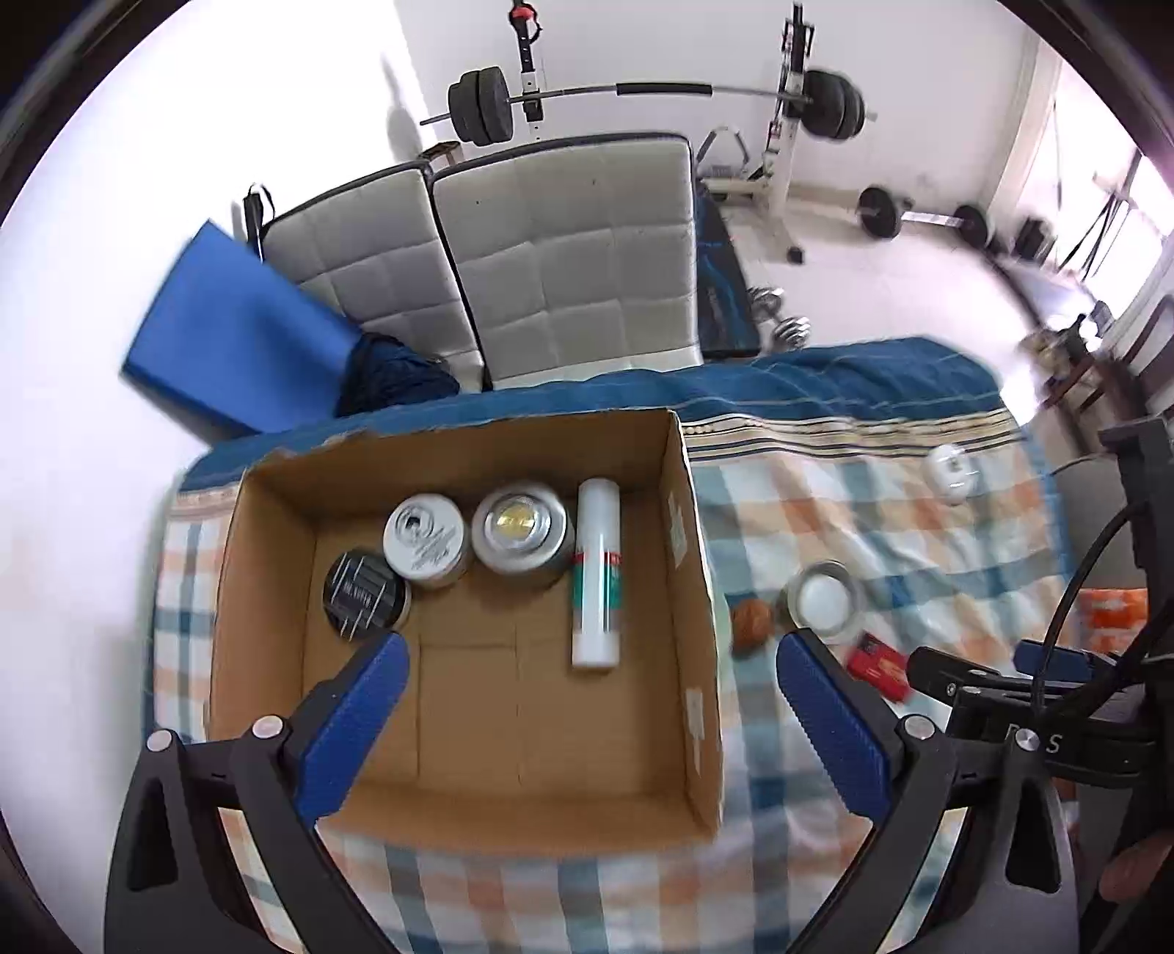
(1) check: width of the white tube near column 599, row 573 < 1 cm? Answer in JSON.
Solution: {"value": false}
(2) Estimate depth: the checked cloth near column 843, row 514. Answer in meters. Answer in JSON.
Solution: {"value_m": 0.335}
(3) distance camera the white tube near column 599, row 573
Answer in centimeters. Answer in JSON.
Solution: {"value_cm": 30.9}
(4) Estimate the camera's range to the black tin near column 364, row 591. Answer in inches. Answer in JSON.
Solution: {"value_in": 12.5}
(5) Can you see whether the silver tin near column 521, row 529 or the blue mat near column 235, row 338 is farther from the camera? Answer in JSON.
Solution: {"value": "blue mat"}
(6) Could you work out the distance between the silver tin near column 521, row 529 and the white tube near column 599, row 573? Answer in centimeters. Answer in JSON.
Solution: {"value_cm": 6.1}
